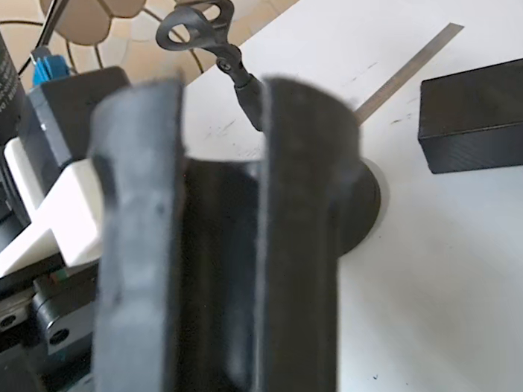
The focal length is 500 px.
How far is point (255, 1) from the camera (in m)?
0.789
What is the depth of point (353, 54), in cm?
59.7
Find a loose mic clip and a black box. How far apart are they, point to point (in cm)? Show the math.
Loose mic clip: pixel (194, 24), depth ≈ 35.1 cm
Black box: pixel (488, 112), depth ≈ 39.1 cm
Difference in the image plane ≈ 23.5 cm
Depth difference = 39.1 - 35.1 = 4.0 cm
Total distance = √(difference in the image plane² + depth difference²) = √(23.5² + 4.0²) = 23.8 cm
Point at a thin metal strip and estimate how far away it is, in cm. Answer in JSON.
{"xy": [407, 70], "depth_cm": 53.3}
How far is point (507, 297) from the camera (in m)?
0.342
